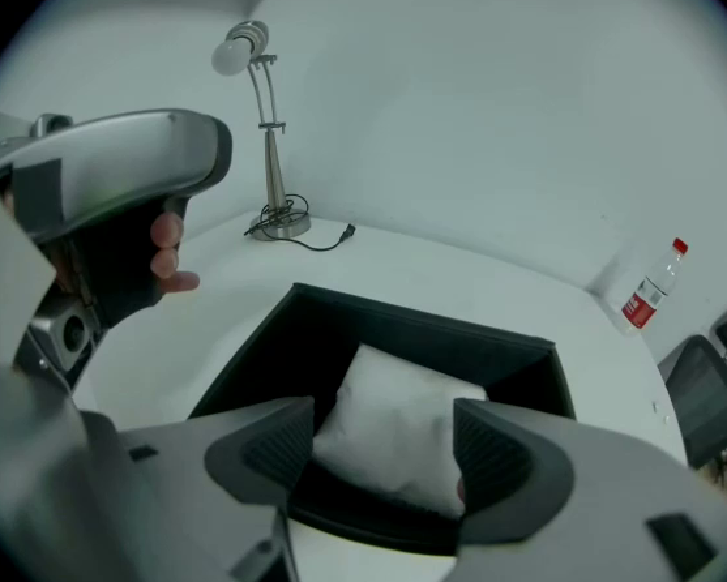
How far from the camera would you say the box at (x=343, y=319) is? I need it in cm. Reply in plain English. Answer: I'd estimate 14.5 cm.
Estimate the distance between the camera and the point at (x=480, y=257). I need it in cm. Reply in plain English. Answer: 38.0 cm from the camera.
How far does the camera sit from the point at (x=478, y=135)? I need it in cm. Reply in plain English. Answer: Its depth is about 29.1 cm.
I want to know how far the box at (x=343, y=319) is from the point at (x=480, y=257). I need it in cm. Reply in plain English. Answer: The distance is about 36.6 cm.
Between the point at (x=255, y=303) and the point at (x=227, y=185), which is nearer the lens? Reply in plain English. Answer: The point at (x=255, y=303) is closer.
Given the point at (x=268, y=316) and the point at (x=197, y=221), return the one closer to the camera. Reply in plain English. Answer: The point at (x=268, y=316) is the nearer one.
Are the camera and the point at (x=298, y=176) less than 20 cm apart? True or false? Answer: false
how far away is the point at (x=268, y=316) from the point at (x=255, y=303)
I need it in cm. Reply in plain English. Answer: They're about 17.8 cm apart.
